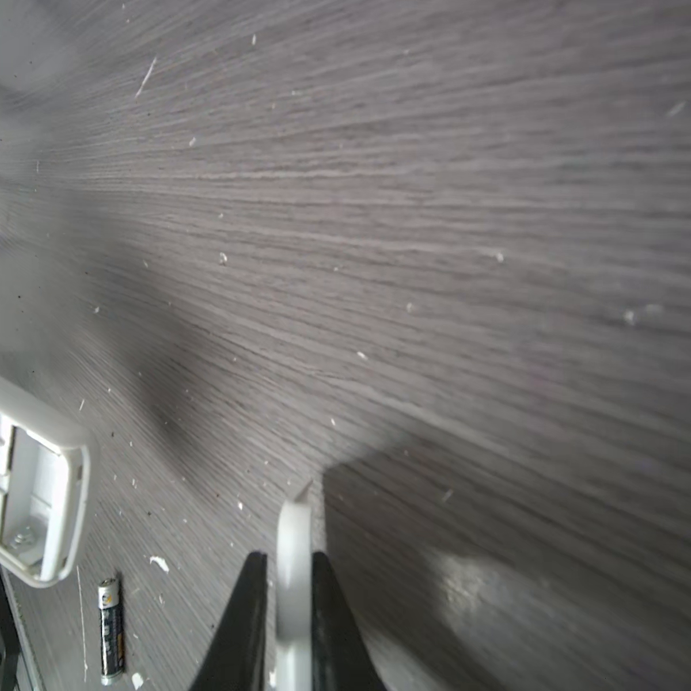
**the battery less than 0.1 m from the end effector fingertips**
no

